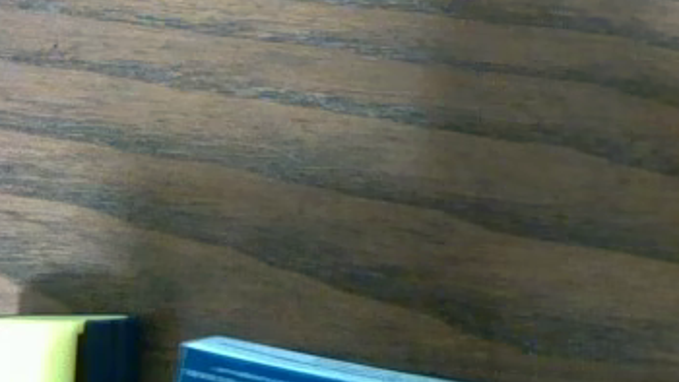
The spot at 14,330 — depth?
Somewhere near 10.3 centimeters.
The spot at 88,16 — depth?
Somewhere near 12.5 centimeters.
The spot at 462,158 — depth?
Somewhere near 11.0 centimeters.
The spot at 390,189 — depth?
Somewhere near 11.2 centimeters.
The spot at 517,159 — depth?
Somewhere near 10.9 centimeters.
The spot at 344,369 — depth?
Somewhere near 10.1 centimeters.
